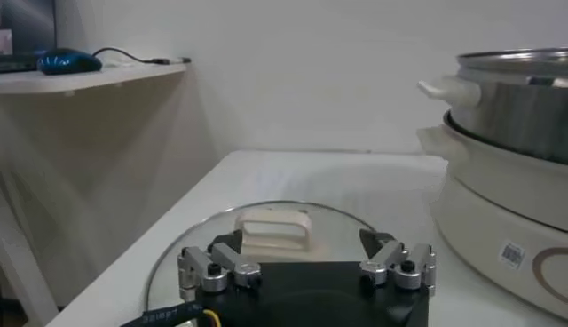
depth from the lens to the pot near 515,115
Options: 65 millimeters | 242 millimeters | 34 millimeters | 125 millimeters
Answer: 242 millimeters
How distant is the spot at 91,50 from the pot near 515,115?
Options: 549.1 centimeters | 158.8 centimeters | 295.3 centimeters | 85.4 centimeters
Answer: 85.4 centimeters
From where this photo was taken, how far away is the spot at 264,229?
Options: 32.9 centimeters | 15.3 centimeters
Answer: 32.9 centimeters
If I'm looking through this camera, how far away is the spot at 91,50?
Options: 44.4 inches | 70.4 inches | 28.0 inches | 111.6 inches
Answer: 28.0 inches
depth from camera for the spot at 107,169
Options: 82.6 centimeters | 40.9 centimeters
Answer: 82.6 centimeters
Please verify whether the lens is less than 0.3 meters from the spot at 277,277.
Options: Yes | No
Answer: Yes
